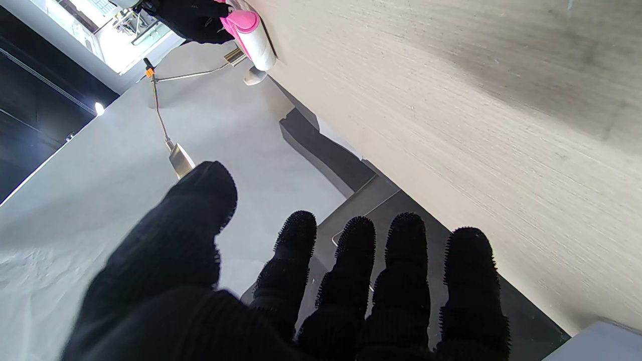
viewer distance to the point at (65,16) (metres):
4.33
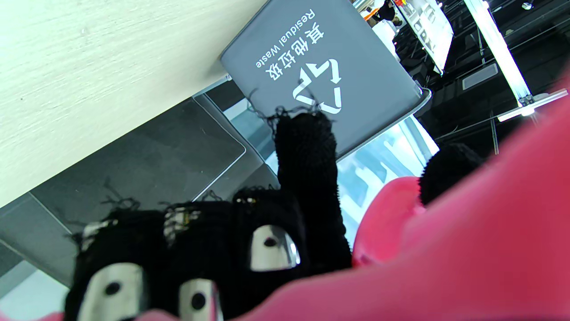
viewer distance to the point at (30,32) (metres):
0.13
